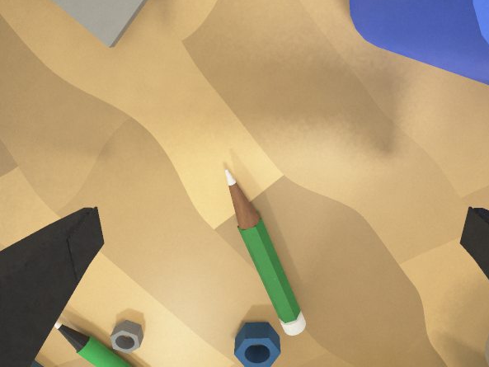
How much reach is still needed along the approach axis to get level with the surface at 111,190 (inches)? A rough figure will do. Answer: 2 inches
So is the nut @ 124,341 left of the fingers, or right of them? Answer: Left
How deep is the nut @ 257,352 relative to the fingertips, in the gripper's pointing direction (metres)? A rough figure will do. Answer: 0.04 metres
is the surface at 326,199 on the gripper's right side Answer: Yes
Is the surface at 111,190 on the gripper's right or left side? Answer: Left
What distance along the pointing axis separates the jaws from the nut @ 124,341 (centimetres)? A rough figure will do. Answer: 4 centimetres
